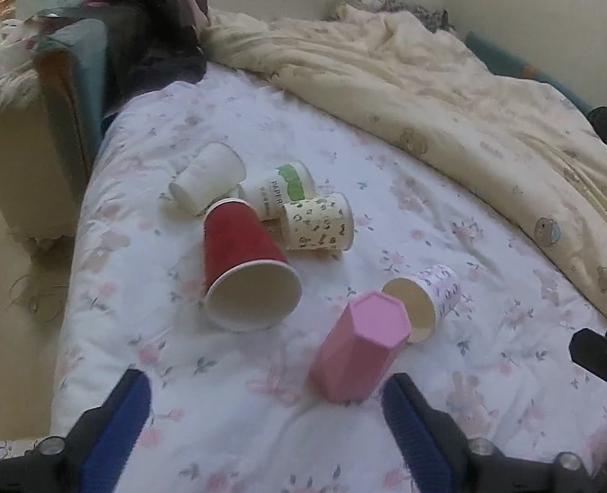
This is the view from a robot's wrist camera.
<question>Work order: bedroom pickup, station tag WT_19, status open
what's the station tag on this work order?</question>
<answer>WT_19</answer>
<question>which is nearer, the red cup near (x=244, y=269) or the cream duvet near (x=488, y=119)</question>
<answer>The red cup.</answer>
<question>So how far away from us is the flowered bed sheet near (x=264, y=462) in this picture? Round it.</question>
<answer>Roughly 9 inches.</answer>
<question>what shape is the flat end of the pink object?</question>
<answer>It's a hexagon.</answer>
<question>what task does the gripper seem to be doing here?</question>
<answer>probably picking up or gathering cups</answer>
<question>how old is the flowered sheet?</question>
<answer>can't tell from the photo</answer>
